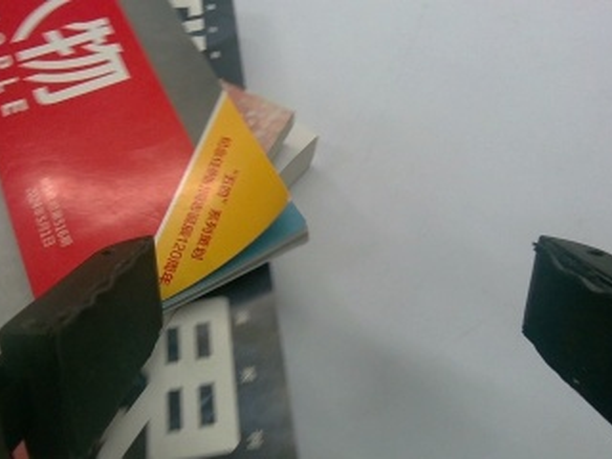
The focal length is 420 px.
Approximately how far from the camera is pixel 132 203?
4.22 inches

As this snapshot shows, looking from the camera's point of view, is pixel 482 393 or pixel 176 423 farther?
pixel 482 393

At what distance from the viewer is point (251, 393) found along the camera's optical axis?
9.7 cm

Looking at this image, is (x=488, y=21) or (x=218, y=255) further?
(x=488, y=21)

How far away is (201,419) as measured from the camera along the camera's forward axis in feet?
0.31

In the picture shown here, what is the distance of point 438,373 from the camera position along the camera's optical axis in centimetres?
13.2

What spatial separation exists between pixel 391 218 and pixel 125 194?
0.301 ft

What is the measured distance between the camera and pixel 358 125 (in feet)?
0.57

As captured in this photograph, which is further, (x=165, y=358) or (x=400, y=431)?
(x=400, y=431)

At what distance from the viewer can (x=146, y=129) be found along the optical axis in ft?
0.38

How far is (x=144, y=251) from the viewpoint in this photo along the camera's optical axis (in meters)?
0.08

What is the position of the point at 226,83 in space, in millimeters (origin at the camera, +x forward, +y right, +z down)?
(133, -25, -47)

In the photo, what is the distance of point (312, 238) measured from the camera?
148mm

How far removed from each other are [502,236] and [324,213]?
0.223 ft

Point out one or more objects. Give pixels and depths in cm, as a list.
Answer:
- magazine [81,123]: 11.6 cm

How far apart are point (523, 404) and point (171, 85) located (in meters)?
0.15

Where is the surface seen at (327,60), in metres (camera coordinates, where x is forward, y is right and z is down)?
(0.189, 0.010, -0.077)

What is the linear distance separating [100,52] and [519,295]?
16.1 centimetres
